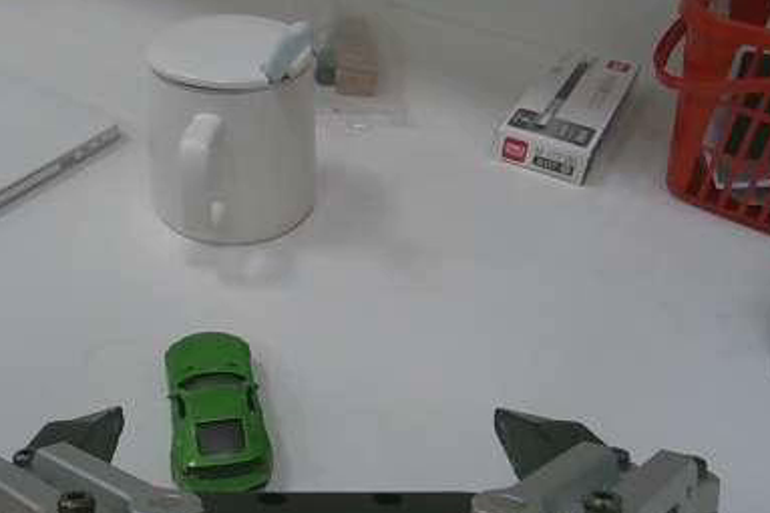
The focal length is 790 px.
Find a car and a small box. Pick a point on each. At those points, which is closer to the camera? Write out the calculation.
Car: at (220, 409), depth ≈ 30.3 cm
Small box: at (569, 117), depth ≈ 49.2 cm
Compare the depths: 30.3 < 49.2
Closer: car
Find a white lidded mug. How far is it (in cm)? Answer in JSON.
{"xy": [228, 125], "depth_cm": 37.6}
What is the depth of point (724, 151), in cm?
42.5
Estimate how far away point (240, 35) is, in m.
0.404
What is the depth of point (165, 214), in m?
0.429
